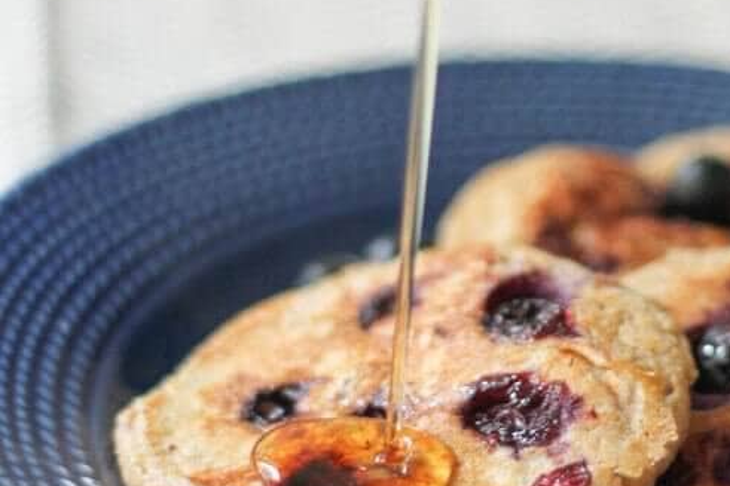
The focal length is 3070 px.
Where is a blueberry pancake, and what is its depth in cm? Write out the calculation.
Location: (476, 385)
Endpoints: (121, 467), (687, 390)
Size in the image = √((687 − 121)² + (467 − 390)²) = 571 px
True size ≈ 9.2 cm
Depth = focal length × true size ÷ size in the image = 3070 × 9.2 ÷ 571 = 49.5 cm
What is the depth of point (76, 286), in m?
0.556
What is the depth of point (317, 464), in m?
0.480
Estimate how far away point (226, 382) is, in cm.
51.6
